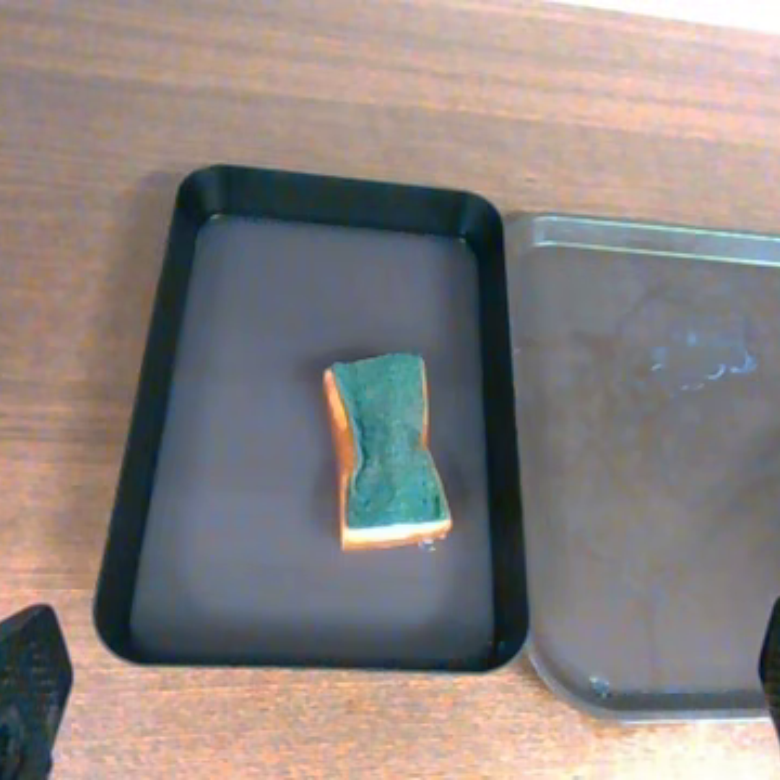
Operator: Along the line the hand is pointing, how far ahead of the fingertips does the sponge at pixel (x=391, y=453) lie? Roughly is fine.
Robot: ~23 cm
Operator: What direction, left or right, puts the gripper in line with the sponge at pixel (x=391, y=453)?
Robot: Left
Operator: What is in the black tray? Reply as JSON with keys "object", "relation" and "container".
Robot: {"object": "sponge", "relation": "in", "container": "black tray"}
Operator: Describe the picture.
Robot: A green and orange sponge lies in a black tray on a wooden surface, beside a second, shallower tray, with dark gripper fingers at the lower edges.
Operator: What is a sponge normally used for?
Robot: It is used for scrubbing and cleaning dishes or surfaces.
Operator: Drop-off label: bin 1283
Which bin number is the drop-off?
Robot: Bin 1283
